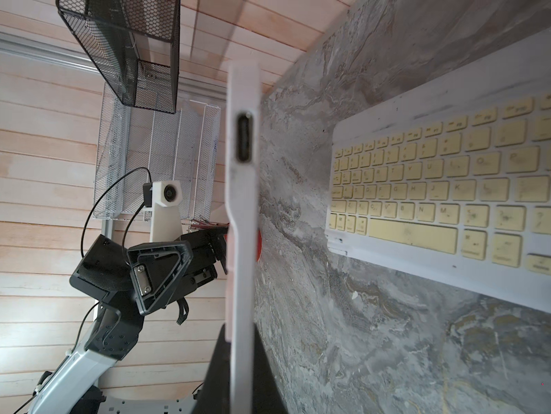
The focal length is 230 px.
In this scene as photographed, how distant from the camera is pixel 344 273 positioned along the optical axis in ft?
1.11

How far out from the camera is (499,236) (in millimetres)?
187

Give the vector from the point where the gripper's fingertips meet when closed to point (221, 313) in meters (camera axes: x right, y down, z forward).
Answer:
(-0.182, 0.301, 0.704)

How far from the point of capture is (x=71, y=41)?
1.641 feet

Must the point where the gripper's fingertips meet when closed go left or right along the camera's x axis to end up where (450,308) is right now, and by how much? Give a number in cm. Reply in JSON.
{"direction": "right", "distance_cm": 15.8}

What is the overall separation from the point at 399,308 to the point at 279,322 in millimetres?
296

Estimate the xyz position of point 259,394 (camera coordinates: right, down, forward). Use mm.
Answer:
(-5, 46, 61)

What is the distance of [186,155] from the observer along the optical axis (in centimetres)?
63.6

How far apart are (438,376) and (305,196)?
0.28 metres

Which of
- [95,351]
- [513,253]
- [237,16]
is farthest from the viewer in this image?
[237,16]

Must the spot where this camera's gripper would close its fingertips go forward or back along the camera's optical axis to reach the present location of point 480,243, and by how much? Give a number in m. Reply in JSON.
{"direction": "forward", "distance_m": 0.101}

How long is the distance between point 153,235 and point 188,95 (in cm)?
56.5

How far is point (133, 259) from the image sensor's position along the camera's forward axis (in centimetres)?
21.1

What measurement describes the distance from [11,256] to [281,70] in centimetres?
88.2

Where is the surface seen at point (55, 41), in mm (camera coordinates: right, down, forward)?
(-553, -389, 500)

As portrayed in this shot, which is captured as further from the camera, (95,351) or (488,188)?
(95,351)

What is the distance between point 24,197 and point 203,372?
0.76m

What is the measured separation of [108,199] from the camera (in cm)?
58.1

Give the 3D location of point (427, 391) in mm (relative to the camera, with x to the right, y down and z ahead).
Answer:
(132, 152, 229)

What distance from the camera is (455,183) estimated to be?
0.21 m

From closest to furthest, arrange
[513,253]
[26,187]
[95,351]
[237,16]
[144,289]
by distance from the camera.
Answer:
[513,253]
[144,289]
[95,351]
[237,16]
[26,187]

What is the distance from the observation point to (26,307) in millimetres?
571

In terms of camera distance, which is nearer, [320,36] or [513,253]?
[513,253]

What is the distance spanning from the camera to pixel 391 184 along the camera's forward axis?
0.27 meters

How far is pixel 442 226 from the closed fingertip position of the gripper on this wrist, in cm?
20.2

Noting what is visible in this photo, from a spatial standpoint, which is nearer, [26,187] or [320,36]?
[320,36]

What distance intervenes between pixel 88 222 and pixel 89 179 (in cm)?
11.9
